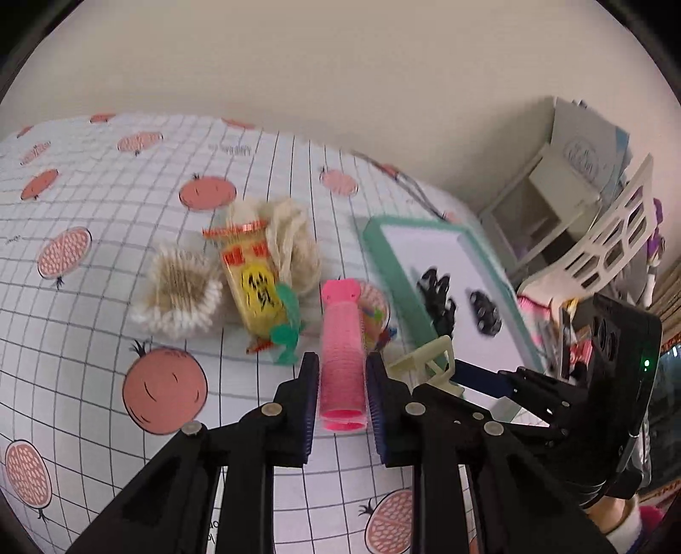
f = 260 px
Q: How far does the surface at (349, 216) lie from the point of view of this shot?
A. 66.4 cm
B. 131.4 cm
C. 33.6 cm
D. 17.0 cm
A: C.
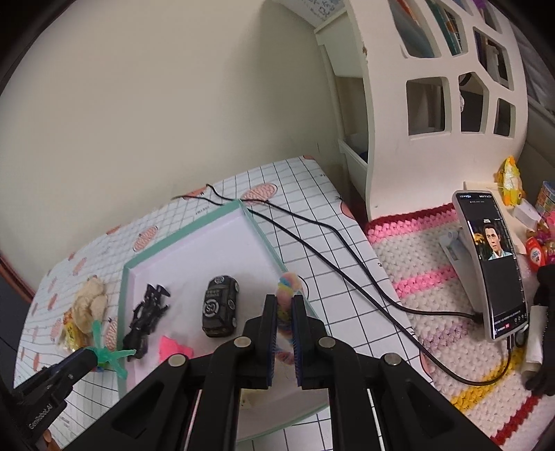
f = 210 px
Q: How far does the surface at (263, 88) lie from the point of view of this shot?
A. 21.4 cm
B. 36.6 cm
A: B.
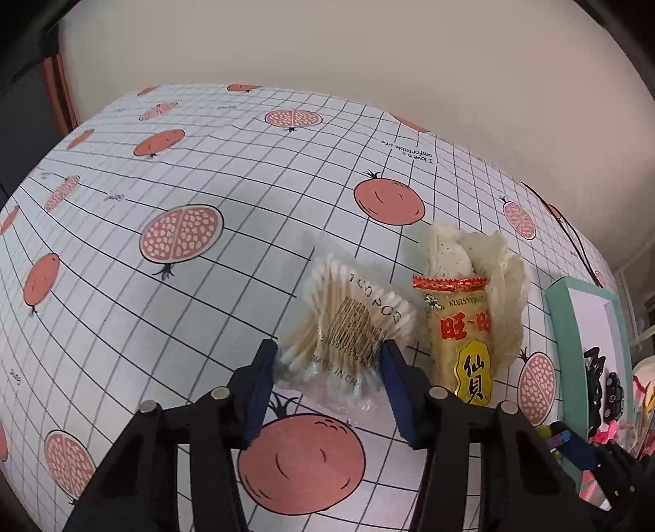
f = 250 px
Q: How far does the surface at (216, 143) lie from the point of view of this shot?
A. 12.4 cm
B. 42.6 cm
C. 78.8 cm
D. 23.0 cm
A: D.
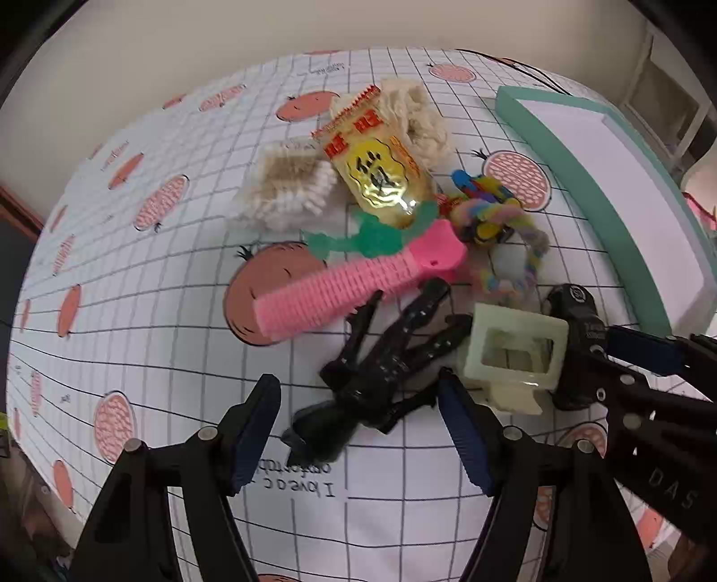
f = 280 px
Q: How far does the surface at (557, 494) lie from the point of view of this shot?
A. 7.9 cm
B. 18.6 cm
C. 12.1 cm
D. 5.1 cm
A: D.
